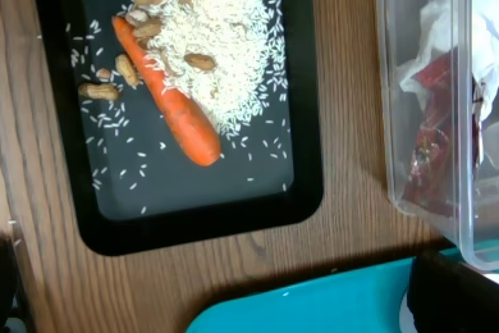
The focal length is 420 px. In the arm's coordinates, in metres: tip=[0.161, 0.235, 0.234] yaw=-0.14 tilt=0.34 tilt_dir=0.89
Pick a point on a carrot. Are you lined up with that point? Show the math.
Carrot: at (193, 132)
Spot straight below the gripper: (157, 113)
Offset right in the picture: about 0.026 m
Offset up in the picture: about -0.012 m
Picture right, in the arm's axes = (cos(yaw), sin(yaw)) = (cos(-0.14), sin(-0.14)) = (0.990, -0.140)
Picture up, in the arm's axes = (-sin(yaw), cos(yaw)) = (0.140, 0.990)
Move = offset right * picture right + offset up * picture up = 0.026 * (0.990, -0.140) + (-0.012) * (0.140, 0.990) = (0.024, -0.016) m
Target = tip + move = (0.161, 0.235) + (0.024, -0.016) = (0.185, 0.219) m
Length of the move = sqrt(0.024^2 + (-0.016)^2) = 0.029 m
Lined up (within 0.02 m)? 0.029 >= 0.02, so no
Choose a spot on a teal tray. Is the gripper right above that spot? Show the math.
Teal tray: at (335, 310)
Spot straight below the gripper: (157, 113)
Offset right in the picture: about 0.166 m
Offset up in the picture: about -0.191 m
Picture right, in the arm's axes = (cos(yaw), sin(yaw)) = (cos(-0.14), sin(-0.14)) = (0.990, -0.140)
Picture up, in the arm's axes = (-sin(yaw), cos(yaw)) = (0.140, 0.990)
Move = offset right * picture right + offset up * picture up = 0.166 * (0.990, -0.140) + (-0.191) * (0.140, 0.990) = (0.138, -0.212) m
Target = tip + move = (0.161, 0.235) + (0.138, -0.212) = (0.299, 0.023) m
Length of the move = sqrt(0.138^2 + (-0.212)^2) = 0.253 m
Lined up (within 0.02 m)? 0.253 >= 0.02, so no
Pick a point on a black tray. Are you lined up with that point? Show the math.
Black tray: at (259, 190)
Spot straight below the gripper: (157, 113)
Offset right in the picture: about 0.086 m
Offset up in the picture: about -0.068 m
Picture right, in the arm's axes = (cos(yaw), sin(yaw)) = (cos(-0.14), sin(-0.14)) = (0.990, -0.140)
Picture up, in the arm's axes = (-sin(yaw), cos(yaw)) = (0.140, 0.990)
Move = offset right * picture right + offset up * picture up = 0.086 * (0.990, -0.140) + (-0.068) * (0.140, 0.990) = (0.076, -0.079) m
Target = tip + move = (0.161, 0.235) + (0.076, -0.079) = (0.237, 0.156) m
Length of the move = sqrt(0.076^2 + (-0.079)^2) = 0.110 m
Lined up (within 0.02 m)? 0.110 >= 0.02, so no
